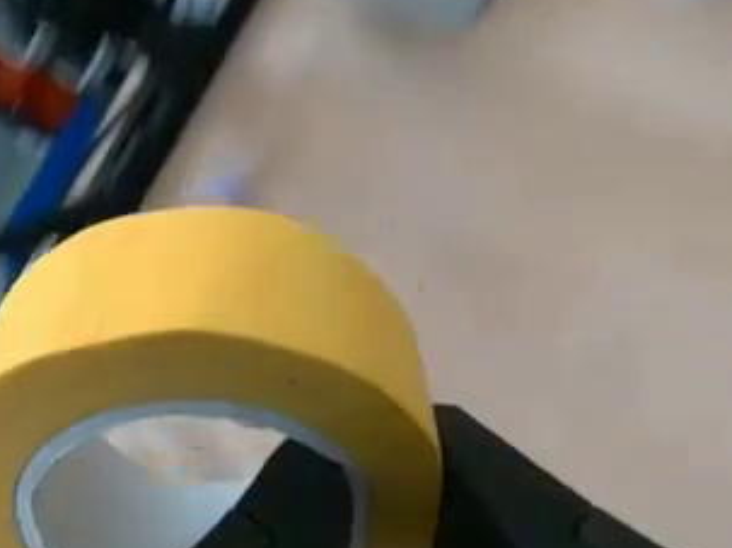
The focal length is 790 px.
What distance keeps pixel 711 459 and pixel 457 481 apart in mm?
182

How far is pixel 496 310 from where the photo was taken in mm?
318

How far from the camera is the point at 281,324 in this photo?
80 millimetres

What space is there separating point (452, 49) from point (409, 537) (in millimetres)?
345

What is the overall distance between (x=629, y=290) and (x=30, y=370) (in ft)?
0.782

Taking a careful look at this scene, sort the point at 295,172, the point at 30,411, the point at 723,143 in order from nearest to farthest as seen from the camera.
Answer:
the point at 30,411 → the point at 723,143 → the point at 295,172

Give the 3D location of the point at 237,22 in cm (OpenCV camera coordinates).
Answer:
(-10.0, -19.2, 60.1)

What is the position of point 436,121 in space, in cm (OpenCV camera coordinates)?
(3.3, -7.4, 39.1)

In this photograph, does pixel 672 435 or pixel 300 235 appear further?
pixel 672 435

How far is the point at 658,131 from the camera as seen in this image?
0.299 meters

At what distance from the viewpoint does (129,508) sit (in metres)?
0.104

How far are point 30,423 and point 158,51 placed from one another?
1.787 ft

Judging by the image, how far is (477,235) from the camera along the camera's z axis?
342 mm

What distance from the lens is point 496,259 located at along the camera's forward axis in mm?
329

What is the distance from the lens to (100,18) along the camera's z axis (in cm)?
54.5

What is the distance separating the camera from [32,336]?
8.1 centimetres

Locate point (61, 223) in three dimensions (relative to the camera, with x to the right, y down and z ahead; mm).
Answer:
(-238, -39, 593)

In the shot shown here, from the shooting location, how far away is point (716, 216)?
0.882 feet

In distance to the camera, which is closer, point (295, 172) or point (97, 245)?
point (97, 245)

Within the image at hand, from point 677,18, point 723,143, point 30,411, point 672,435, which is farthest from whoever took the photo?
point 677,18

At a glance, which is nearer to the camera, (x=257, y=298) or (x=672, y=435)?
(x=257, y=298)

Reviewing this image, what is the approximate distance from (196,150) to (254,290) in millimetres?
516

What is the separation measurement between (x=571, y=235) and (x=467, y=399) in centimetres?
7.5
